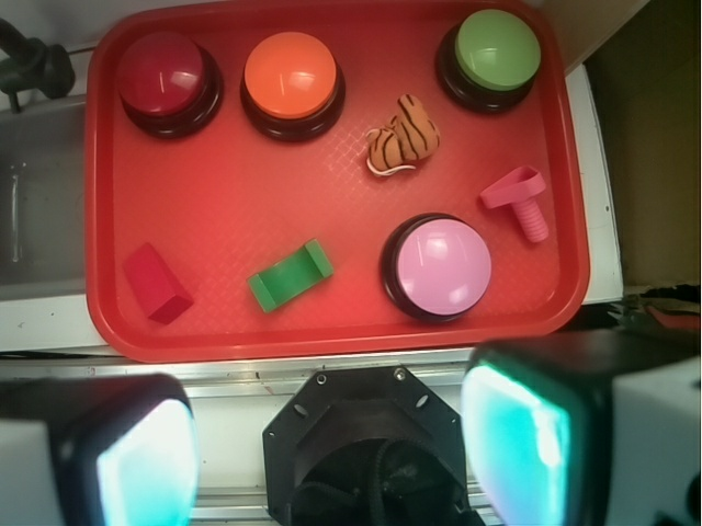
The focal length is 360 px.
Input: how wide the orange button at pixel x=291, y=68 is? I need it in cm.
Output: ~7.3 cm
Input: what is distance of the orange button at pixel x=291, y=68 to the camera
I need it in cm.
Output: ~28.4 cm
